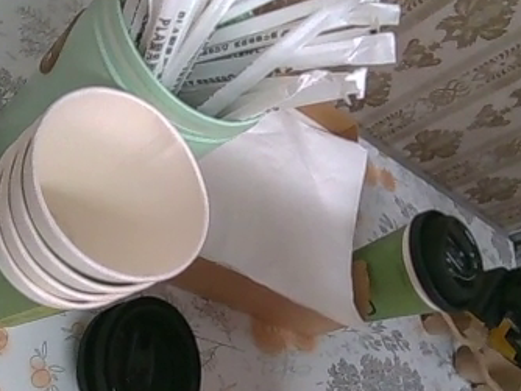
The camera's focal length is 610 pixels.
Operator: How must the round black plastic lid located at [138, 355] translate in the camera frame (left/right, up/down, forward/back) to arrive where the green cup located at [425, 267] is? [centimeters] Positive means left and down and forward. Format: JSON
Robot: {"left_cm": -22.2, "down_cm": -6.0, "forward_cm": 8.5}
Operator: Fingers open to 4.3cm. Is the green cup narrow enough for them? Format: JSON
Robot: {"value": false}
